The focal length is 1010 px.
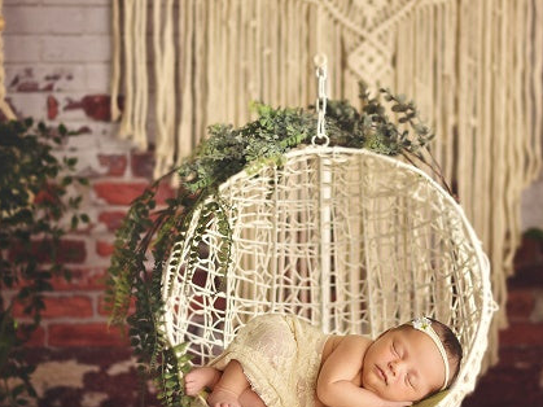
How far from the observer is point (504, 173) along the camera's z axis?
9.88 ft

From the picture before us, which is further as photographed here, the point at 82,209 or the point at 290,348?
the point at 82,209

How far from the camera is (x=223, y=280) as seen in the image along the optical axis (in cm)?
271

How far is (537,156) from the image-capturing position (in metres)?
3.04

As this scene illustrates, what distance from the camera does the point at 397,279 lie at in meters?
2.58

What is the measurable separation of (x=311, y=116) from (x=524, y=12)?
38.7 inches

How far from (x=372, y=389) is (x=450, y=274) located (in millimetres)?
329

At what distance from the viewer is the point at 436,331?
7.38 feet

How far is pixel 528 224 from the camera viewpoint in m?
3.09

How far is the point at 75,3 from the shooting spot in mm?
3077

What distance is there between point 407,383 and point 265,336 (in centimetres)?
34

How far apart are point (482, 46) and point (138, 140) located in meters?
1.07

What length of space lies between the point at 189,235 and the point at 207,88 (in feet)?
2.99

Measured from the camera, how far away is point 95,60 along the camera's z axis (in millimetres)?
3086

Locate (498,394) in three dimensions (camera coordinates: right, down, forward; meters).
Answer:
(0.70, 0.59, 3.10)

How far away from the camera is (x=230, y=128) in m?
2.37

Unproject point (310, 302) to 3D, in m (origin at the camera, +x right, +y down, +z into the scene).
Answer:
(0.11, 0.28, 2.82)

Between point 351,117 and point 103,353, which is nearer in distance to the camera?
point 351,117

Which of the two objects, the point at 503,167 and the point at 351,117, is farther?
the point at 503,167

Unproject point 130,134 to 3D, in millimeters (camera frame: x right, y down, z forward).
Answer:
(-420, -206, 3069)

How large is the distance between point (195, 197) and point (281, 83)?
76cm
